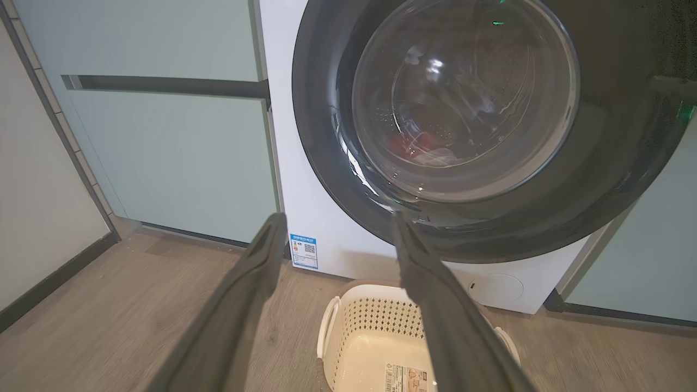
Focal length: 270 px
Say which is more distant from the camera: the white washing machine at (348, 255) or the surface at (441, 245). The white washing machine at (348, 255) is further.
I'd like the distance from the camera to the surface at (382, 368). Roughly 20.6 inches.
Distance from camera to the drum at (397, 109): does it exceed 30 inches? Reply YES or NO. NO
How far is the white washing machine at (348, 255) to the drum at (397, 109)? About 14.3 inches, straight-line.
